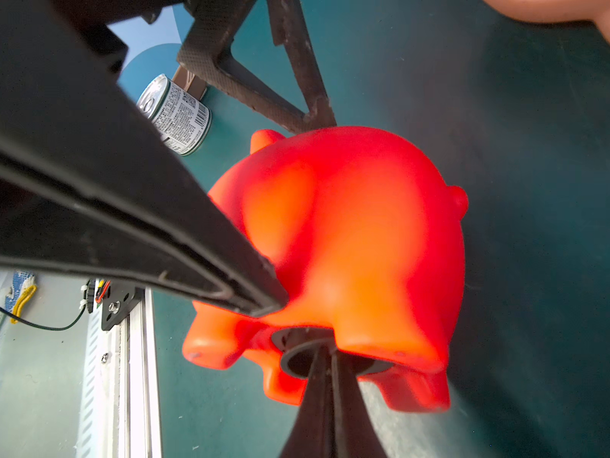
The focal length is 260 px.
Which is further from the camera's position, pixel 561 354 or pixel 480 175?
pixel 480 175

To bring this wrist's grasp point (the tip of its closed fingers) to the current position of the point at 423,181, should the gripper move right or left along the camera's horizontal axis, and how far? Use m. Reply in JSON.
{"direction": "right", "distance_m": 0.033}

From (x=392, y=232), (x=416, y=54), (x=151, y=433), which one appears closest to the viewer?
(x=392, y=232)

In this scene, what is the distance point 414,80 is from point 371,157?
0.144 metres

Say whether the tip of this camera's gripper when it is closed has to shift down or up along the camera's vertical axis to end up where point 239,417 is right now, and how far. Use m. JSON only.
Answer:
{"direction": "down", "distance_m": 0.075}

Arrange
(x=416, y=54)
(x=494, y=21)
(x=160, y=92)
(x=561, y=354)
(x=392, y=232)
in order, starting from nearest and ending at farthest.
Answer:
(x=392, y=232) < (x=561, y=354) < (x=494, y=21) < (x=416, y=54) < (x=160, y=92)

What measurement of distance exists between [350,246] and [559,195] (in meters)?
0.121

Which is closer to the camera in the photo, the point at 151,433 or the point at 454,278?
the point at 454,278

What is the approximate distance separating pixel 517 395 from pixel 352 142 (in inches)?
4.82

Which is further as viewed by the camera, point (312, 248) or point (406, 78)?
point (406, 78)

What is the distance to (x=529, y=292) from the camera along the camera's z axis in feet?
0.371

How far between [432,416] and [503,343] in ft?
0.153

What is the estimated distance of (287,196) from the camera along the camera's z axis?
0.269 feet

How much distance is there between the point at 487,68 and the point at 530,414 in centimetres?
17.8

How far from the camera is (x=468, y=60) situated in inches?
6.44

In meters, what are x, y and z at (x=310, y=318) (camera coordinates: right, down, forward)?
(0.002, 0.024, 0.075)

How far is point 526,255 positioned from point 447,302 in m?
0.073

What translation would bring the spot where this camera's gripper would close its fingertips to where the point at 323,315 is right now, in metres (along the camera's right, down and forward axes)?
(-0.002, -0.024, -0.024)

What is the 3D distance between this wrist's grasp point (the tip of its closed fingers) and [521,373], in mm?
89

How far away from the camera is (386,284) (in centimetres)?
6.8

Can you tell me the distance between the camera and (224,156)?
0.315 metres

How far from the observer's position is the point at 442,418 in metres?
0.120

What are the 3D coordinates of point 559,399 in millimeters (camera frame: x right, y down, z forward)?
(103, 64, 99)

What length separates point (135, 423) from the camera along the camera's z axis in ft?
0.823

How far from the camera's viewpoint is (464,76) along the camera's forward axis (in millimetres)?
162

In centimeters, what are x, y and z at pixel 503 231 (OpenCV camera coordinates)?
(10.3, 0.1, 12.6)

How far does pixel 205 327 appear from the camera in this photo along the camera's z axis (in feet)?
0.277
